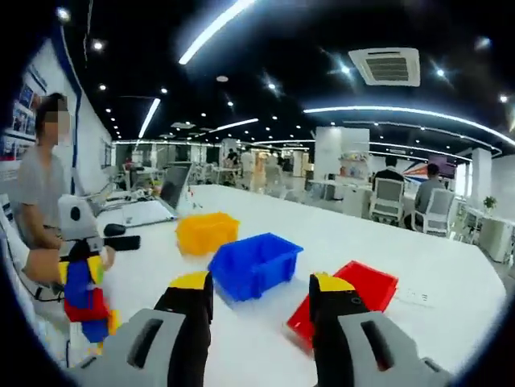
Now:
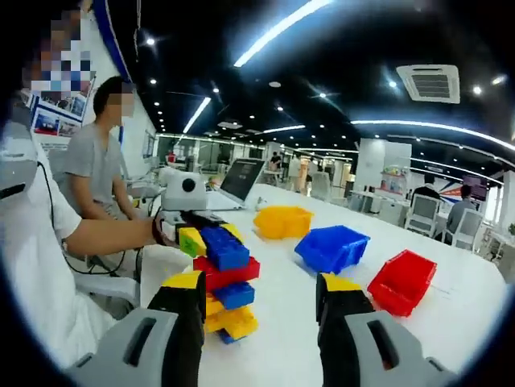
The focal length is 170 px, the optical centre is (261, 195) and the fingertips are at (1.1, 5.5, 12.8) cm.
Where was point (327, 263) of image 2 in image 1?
[242, 286]
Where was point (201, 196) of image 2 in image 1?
[89, 222]
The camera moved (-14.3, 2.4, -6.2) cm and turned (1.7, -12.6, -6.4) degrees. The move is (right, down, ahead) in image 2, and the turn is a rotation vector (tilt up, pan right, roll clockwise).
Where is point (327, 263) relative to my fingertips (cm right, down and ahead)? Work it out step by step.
In image 1: (242, 286)
Lens distortion: too large to triangulate
Estimated depth ~ 31.8 cm
Right of the camera ~ 13.8 cm
Down from the camera ~ 14.3 cm
From the fingertips = (right, down, depth) - fingertips = (13.8, 14.3, 31.8) - (1.1, 5.5, 12.8) = (12.7, 8.8, 19.0) cm
Would the fingertips close on that exact spot? no
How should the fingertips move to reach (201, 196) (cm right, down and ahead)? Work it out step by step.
In image 1: (89, 222)
Lens distortion: too large to triangulate
Estimated depth ~ 27.5 cm
Right of the camera ~ -10.1 cm
Down from the camera ~ 0.2 cm
From the fingertips = (right, down, depth) - fingertips = (-10.1, 0.2, 27.5) - (1.1, 5.5, 12.8) = (-11.2, -5.3, 14.7) cm
Would the fingertips close on that exact spot? no
